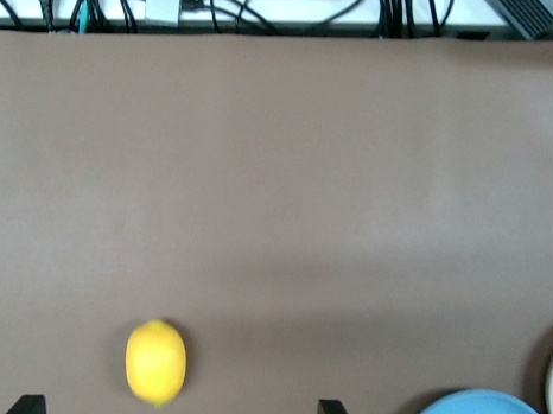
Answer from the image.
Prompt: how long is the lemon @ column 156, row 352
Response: About 8.7 centimetres.

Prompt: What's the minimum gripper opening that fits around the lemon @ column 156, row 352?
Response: About 6.0 centimetres.

